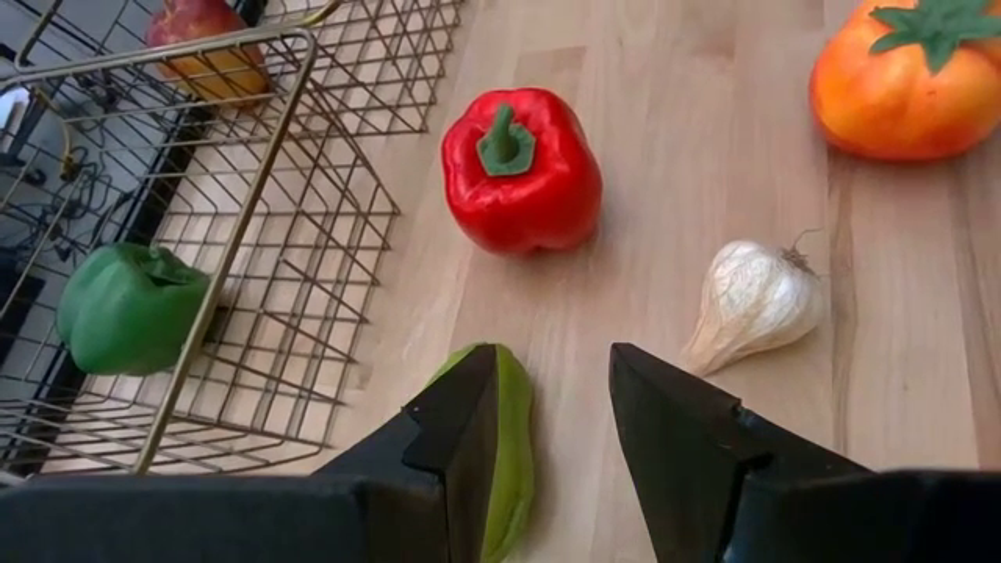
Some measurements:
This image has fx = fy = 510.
so where's the red pepper relative to the camera? x, y, z please, in millimeters, axes x right, y up, z backward.
Answer:
8, 53, -232
Identify the garlic bulb and give its position relative to the camera as x, y, z in millimeters, using the axes x right, y up, z backward.
Answer:
101, -6, -202
